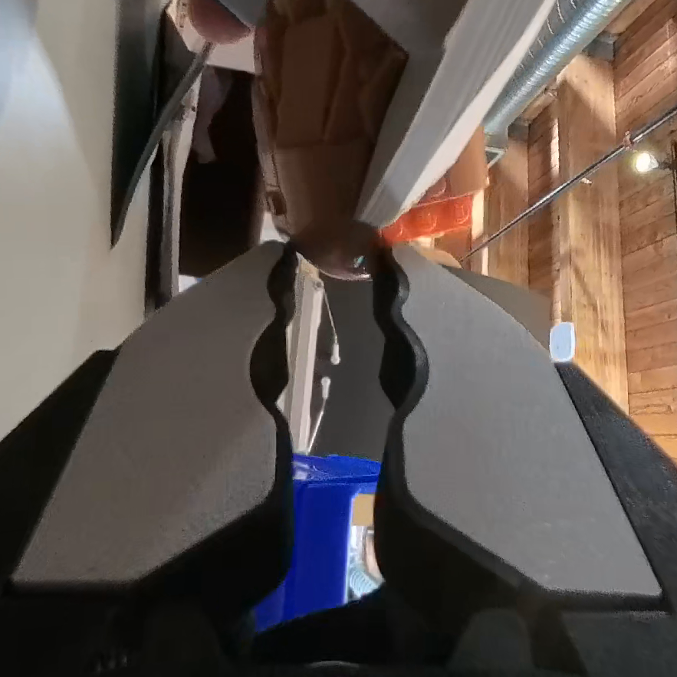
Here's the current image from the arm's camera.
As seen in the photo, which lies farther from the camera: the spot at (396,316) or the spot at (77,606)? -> spot at (396,316)
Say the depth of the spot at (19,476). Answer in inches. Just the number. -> 3
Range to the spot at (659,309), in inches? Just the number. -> 145
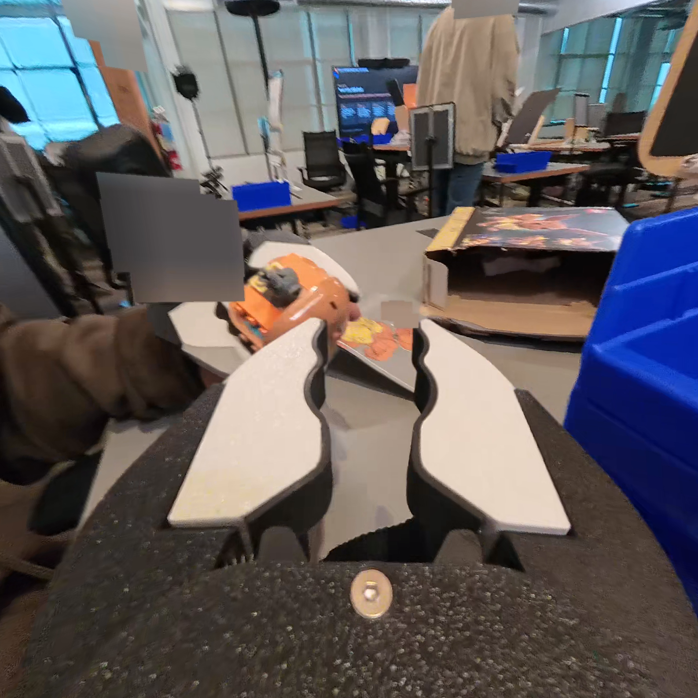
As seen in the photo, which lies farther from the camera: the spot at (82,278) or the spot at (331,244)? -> spot at (82,278)
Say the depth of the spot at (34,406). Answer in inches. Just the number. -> 13
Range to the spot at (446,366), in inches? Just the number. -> 4
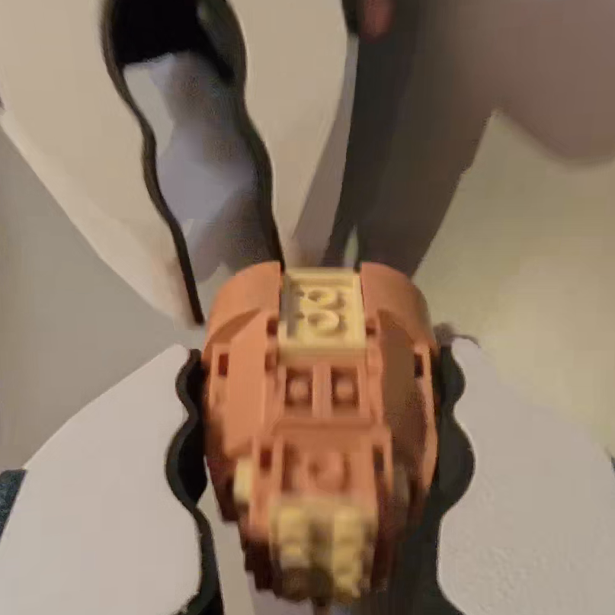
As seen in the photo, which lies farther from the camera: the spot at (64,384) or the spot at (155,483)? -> spot at (64,384)
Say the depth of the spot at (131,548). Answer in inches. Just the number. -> 3
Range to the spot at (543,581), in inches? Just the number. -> 3
